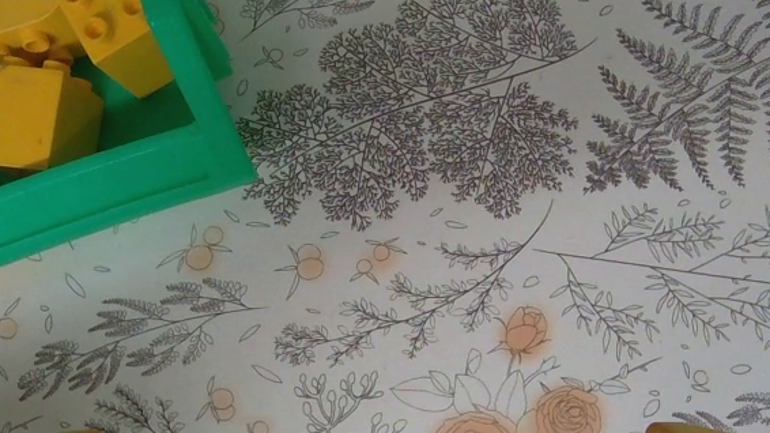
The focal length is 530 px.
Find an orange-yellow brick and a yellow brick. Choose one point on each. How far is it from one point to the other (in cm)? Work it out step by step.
Orange-yellow brick: pixel (37, 116), depth ≈ 19.5 cm
Yellow brick: pixel (101, 2), depth ≈ 19.0 cm
Gap in the image plane ≈ 4.8 cm
Depth gap = 19.5 - 19.0 = 0.5 cm
Distance = sqrt(gap in the image plane^2 + depth gap^2) = sqrt(4.8^2 + 0.5^2) = 4.8 cm
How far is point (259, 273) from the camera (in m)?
0.225
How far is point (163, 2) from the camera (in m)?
0.152
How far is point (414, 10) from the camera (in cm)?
22.9
